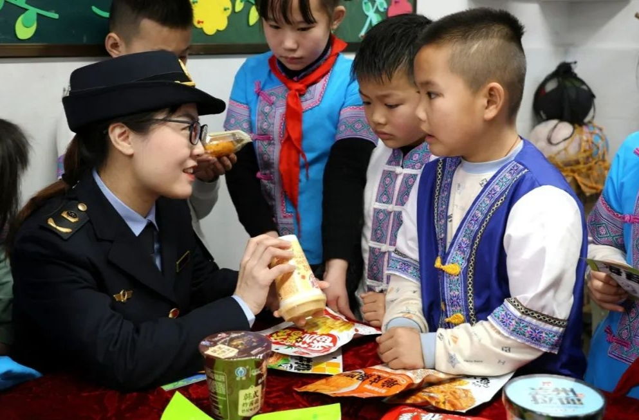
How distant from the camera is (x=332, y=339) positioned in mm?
1384

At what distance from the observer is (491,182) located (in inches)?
53.6

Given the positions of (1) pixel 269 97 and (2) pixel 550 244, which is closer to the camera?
(2) pixel 550 244

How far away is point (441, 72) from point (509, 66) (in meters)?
0.14

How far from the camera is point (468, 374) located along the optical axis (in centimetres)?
125

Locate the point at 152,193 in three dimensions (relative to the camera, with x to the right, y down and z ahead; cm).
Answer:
(-36, -4, 150)

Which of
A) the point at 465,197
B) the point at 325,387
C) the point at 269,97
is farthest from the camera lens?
the point at 269,97

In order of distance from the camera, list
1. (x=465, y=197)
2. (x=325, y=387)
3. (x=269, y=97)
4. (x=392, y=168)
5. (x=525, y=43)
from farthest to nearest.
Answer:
(x=525, y=43) → (x=269, y=97) → (x=392, y=168) → (x=465, y=197) → (x=325, y=387)

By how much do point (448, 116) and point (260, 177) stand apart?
87cm

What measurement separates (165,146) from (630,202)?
101 cm

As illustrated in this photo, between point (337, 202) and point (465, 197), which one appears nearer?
point (465, 197)

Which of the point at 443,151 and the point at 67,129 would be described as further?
the point at 67,129

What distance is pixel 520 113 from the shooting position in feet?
12.6

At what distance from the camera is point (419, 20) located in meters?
1.78

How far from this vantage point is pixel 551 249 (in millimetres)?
1227

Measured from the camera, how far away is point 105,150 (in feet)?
4.87

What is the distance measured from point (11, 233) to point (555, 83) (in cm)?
308

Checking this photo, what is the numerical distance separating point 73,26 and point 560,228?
1.71 m

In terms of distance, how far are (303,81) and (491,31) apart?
76 cm

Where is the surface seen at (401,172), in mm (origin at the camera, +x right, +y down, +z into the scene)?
(203, -95, 1734)

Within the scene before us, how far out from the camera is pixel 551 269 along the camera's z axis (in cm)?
122

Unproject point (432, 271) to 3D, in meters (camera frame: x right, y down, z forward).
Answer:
(0.23, 0.13, 1.45)

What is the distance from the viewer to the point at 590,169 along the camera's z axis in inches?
137
